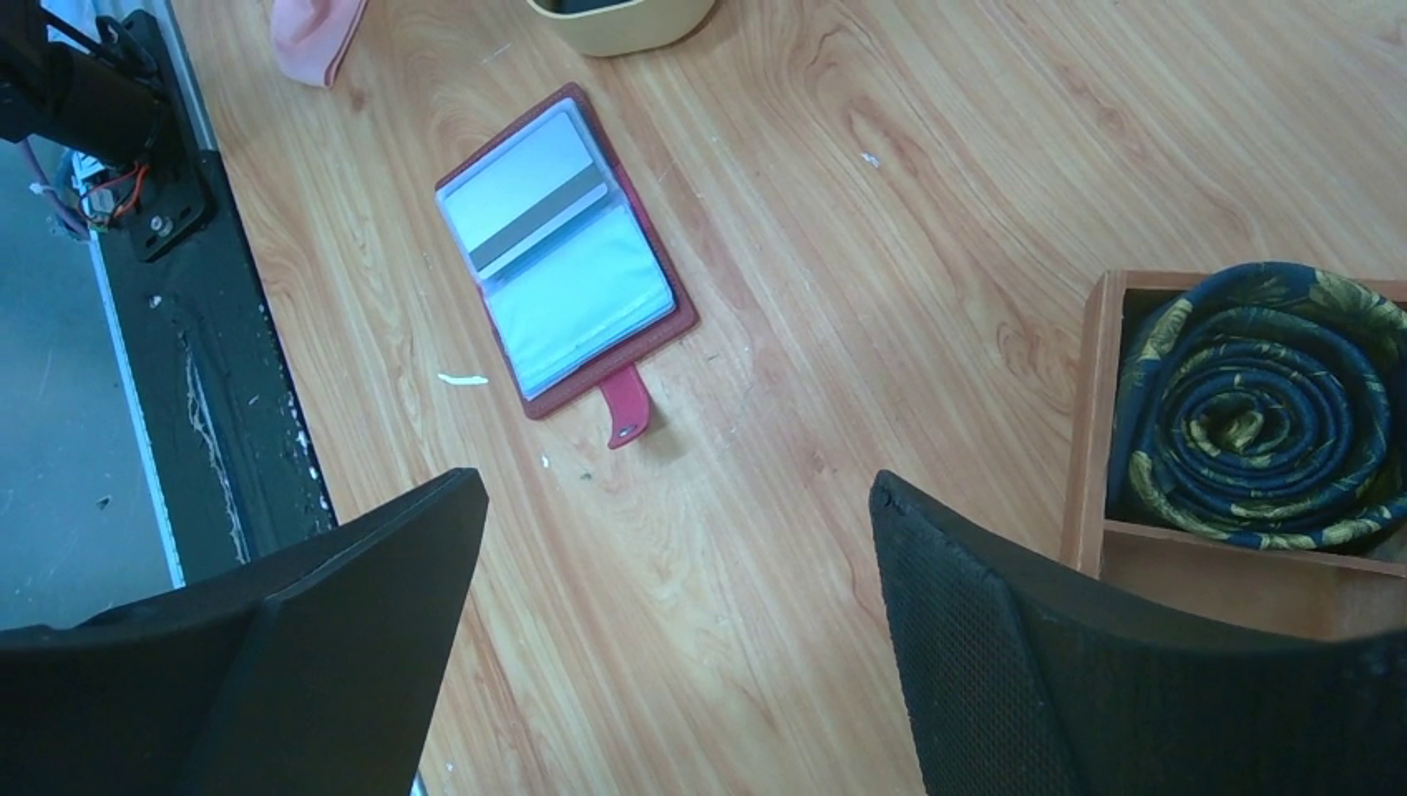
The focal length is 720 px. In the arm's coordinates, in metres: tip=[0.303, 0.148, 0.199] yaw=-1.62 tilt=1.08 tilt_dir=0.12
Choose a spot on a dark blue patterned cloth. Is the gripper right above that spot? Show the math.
Dark blue patterned cloth: at (1263, 372)
Going straight down, the gripper lands at: (808, 508)
Gap right in the picture ~ 0.160 m
Gap up in the picture ~ 0.042 m
Picture right, in the arm's axes = (cos(yaw), sin(yaw)) = (cos(-1.62), sin(-1.62)) = (-0.049, -0.999)
Picture up, in the arm's axes = (-sin(yaw), cos(yaw)) = (0.999, -0.049)
Move = gap right * picture right + gap up * picture up = 0.160 * (-0.049, -0.999) + 0.042 * (0.999, -0.049) = (0.034, -0.162) m
New position = tip + move = (0.303, 0.148) + (0.034, -0.162) = (0.337, -0.014) m
Distance to move = sqrt(0.034**2 + (-0.162)**2) = 0.166 m
Lined up (within 0.02 m)? 0.166 >= 0.02, so no
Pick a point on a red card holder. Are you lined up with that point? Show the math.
Red card holder: at (608, 373)
Going straight down, the gripper lands at: (808, 508)
Gap right in the picture ~ -0.098 m
Gap up in the picture ~ 0.068 m
Picture right, in the arm's axes = (cos(yaw), sin(yaw)) = (cos(-1.62), sin(-1.62)) = (-0.049, -0.999)
Picture up, in the arm's axes = (-sin(yaw), cos(yaw)) = (0.999, -0.049)
Move = gap right * picture right + gap up * picture up = -0.098 * (-0.049, -0.999) + 0.068 * (0.999, -0.049) = (0.073, 0.095) m
New position = tip + move = (0.303, 0.148) + (0.073, 0.095) = (0.376, 0.243) m
Distance to move = sqrt(0.073**2 + 0.095**2) = 0.120 m
Lined up (within 0.02 m)? 0.120 >= 0.02, so no
